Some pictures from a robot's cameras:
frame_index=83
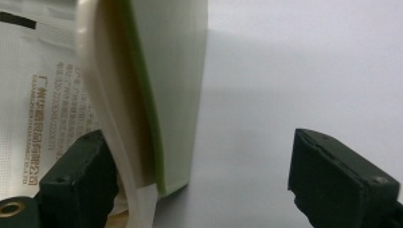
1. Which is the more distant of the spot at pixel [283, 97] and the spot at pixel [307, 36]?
The spot at pixel [307, 36]
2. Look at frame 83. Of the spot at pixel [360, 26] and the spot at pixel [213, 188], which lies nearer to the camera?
The spot at pixel [213, 188]
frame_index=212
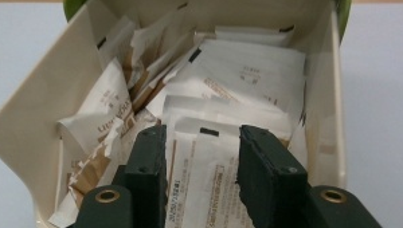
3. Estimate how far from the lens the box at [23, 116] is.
About 13.1 cm
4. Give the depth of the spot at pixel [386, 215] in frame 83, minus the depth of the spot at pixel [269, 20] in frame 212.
-11.8 cm
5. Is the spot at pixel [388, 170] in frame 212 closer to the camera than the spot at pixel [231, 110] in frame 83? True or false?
False
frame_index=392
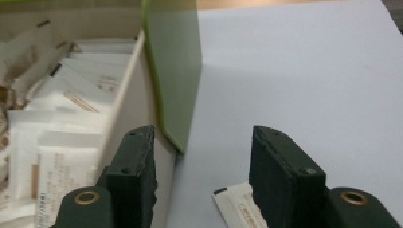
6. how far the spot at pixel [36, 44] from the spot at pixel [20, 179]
About 9.2 cm
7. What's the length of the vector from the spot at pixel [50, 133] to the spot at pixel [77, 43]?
About 7.2 cm
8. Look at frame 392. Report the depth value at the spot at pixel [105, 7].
About 17.8 cm
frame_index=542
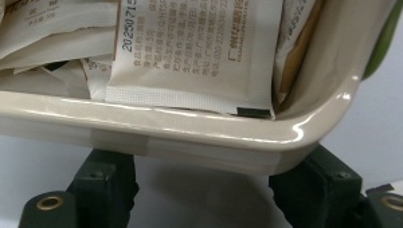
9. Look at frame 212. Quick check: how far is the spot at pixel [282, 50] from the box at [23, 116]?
About 14.7 cm
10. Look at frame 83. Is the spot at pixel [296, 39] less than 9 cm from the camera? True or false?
False
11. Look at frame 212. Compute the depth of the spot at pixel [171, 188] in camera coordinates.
About 14.6 cm
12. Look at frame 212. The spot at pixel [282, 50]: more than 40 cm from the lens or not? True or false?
False
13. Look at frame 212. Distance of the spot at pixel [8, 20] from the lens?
About 43.1 cm
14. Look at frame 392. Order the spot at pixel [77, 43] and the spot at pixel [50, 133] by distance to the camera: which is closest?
The spot at pixel [50, 133]
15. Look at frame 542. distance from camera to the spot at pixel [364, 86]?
About 13.9 cm
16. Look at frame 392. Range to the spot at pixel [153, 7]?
About 13.9 cm
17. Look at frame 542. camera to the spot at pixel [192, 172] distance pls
About 12.1 cm
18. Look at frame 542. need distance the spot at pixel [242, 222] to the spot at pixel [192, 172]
About 2.8 cm
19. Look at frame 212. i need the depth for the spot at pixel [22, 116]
About 13.0 cm
